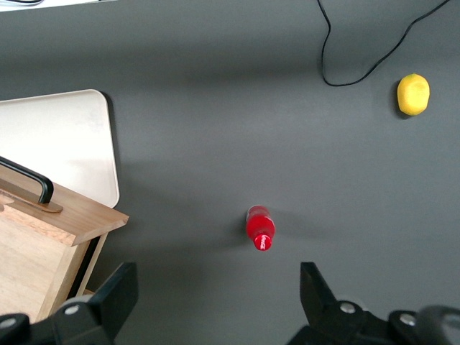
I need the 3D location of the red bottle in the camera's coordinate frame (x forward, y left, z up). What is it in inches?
(18.8, -1.8, -3.4)
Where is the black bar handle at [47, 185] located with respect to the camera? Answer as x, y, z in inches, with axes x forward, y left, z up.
(13.9, 9.5, -0.6)
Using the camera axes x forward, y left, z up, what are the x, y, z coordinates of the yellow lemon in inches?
(21.5, -14.0, 6.6)
